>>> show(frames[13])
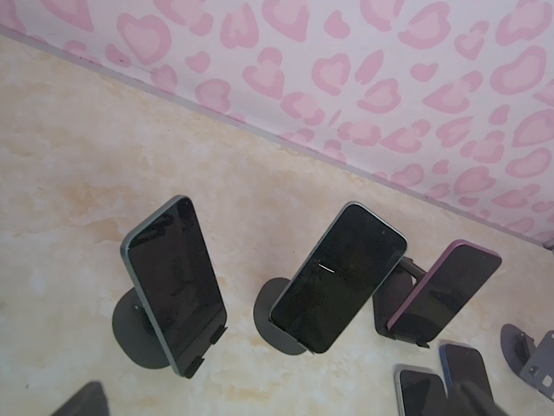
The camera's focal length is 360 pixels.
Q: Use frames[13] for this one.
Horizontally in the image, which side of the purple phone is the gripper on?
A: left
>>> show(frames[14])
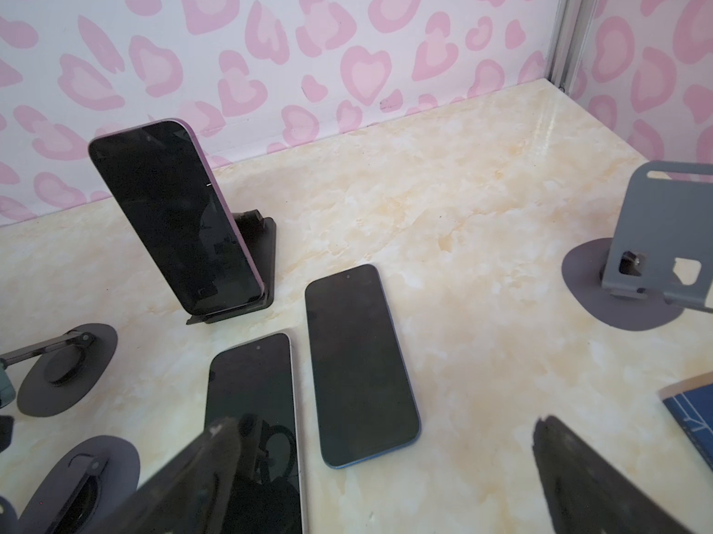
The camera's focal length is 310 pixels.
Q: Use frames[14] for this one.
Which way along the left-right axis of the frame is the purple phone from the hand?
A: left
